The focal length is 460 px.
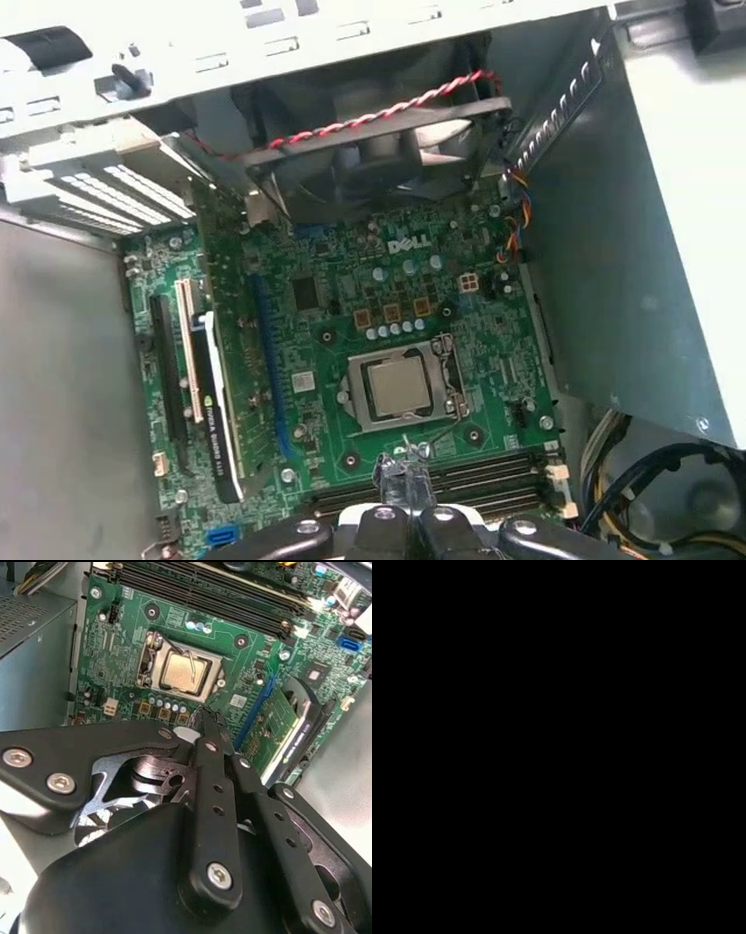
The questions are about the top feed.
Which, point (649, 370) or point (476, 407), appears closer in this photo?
point (649, 370)

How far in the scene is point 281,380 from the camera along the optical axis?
28.3 cm

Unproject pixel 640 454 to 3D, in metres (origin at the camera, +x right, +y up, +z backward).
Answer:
(0.161, -0.102, -0.275)

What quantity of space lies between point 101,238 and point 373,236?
0.167m

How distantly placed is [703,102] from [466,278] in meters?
0.153

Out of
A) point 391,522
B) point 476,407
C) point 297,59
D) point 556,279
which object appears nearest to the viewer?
point 391,522

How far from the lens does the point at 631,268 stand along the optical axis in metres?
0.171

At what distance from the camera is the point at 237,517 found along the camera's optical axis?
27.4 cm

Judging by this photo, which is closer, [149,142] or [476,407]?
[149,142]

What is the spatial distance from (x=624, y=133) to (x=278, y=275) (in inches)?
8.02

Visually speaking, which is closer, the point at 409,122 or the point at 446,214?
the point at 409,122

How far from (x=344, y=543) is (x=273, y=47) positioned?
13.7 centimetres

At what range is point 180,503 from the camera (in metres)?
0.274

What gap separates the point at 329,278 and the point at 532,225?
127mm

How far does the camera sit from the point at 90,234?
271 mm

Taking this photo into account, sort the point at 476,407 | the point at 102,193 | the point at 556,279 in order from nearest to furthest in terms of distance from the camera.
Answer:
1. the point at 102,193
2. the point at 556,279
3. the point at 476,407

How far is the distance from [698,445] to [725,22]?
9.36 inches

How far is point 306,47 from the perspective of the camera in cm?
13.8

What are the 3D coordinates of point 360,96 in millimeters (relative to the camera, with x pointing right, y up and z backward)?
(-4, 62, -151)

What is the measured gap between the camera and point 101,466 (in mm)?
240

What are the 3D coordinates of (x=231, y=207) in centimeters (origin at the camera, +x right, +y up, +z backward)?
(-8.4, 4.6, -27.2)

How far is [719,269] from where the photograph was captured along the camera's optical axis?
0.460 feet

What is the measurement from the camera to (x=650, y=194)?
0.150 meters
